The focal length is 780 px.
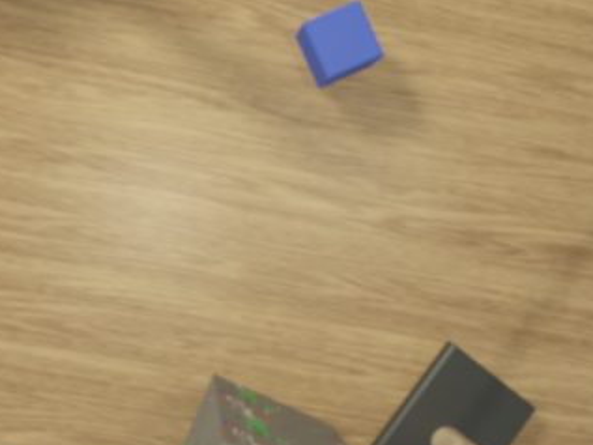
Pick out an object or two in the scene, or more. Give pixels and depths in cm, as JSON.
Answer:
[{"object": "cube", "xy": [339, 43], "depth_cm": 51.8}]

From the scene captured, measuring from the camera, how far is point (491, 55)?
22.65 inches

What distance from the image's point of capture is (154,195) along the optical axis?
21.38 inches

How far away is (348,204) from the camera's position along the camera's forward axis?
0.562 meters

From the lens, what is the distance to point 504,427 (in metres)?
0.562

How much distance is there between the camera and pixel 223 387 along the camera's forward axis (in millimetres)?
513

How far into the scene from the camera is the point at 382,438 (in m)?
0.553

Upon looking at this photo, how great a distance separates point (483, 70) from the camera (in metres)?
0.575

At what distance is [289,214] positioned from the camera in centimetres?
55.6
